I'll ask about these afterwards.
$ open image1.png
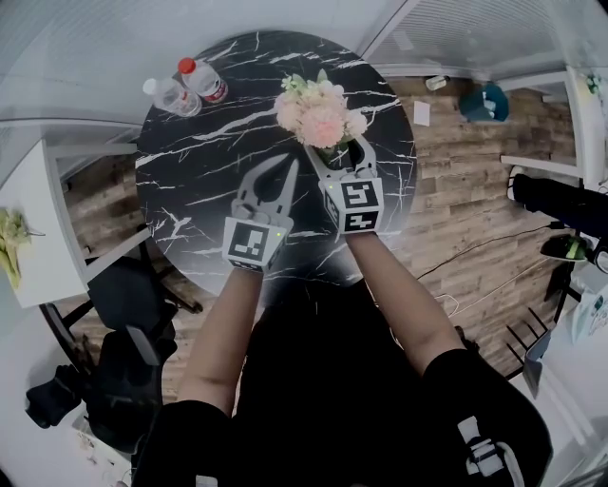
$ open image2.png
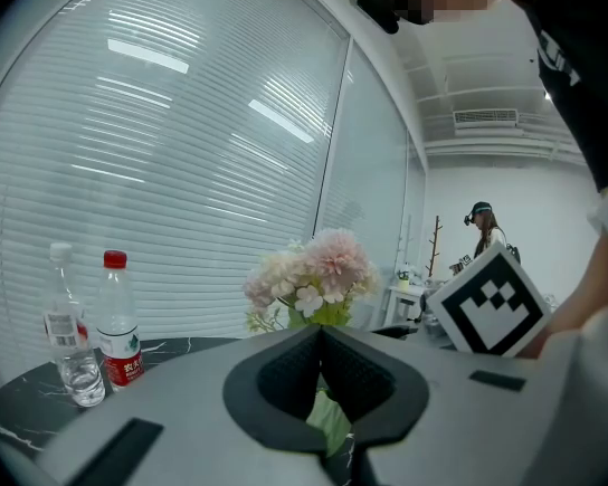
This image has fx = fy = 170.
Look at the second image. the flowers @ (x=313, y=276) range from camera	14.0 cm.
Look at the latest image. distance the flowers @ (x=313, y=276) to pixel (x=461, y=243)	281.3 cm.
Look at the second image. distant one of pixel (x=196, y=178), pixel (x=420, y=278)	Pixel (x=420, y=278).
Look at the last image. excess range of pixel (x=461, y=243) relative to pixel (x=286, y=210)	126.7 cm.
